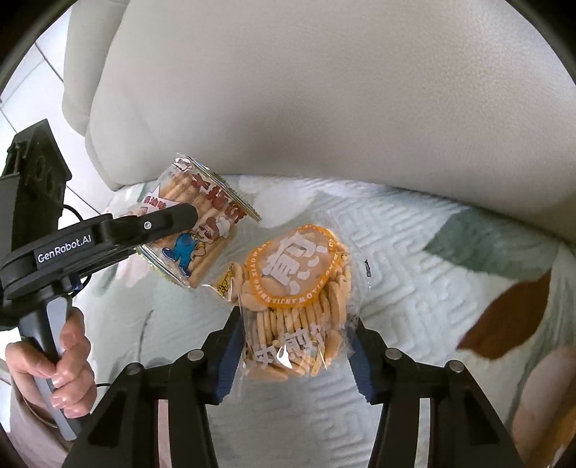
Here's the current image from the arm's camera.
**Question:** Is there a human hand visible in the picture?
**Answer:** Yes, at the left edge

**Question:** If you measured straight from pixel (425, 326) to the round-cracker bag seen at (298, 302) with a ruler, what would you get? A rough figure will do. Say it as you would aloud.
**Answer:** Seven centimetres.

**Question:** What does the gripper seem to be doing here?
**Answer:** Picking up snack packets

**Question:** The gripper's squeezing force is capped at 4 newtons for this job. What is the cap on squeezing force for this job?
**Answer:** 4 newtons

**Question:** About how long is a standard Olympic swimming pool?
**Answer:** An Olympic swimming pool is 50 metres long.

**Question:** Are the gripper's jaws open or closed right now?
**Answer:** Open, around a snack bag

